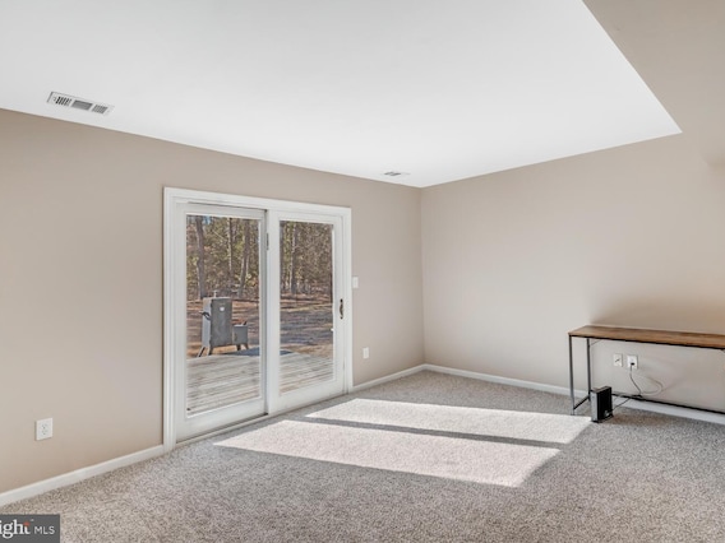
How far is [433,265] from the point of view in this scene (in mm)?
5207

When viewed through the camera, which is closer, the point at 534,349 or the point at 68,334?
the point at 68,334

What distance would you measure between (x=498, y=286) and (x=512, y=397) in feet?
3.94

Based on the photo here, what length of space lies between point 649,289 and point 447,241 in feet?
7.13

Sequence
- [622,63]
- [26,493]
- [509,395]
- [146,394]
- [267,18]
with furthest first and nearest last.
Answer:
[509,395] → [146,394] → [26,493] → [622,63] → [267,18]

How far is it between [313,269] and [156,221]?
1.55m

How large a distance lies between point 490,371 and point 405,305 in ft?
4.15

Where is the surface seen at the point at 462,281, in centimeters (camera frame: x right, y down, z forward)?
(120, 11, 489)

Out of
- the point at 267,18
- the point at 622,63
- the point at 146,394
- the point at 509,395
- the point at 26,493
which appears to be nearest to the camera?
the point at 267,18

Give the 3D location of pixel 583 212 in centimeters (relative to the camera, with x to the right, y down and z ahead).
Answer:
(215, -58, 392)

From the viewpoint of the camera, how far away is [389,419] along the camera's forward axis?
364 centimetres

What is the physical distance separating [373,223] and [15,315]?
10.6 ft

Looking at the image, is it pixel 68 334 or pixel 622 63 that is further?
pixel 68 334

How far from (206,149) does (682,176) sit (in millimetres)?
3977

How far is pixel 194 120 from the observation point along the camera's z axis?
2.85 metres

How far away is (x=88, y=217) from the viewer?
2.89 metres

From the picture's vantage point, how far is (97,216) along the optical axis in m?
2.92

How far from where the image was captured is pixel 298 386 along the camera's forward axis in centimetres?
409

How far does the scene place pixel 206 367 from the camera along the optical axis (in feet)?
11.7

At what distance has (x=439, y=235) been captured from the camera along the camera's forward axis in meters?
5.12

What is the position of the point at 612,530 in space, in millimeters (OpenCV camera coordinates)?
(1245, 1295, 2005)

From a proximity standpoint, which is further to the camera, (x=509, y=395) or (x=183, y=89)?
(x=509, y=395)

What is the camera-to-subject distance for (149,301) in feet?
10.3
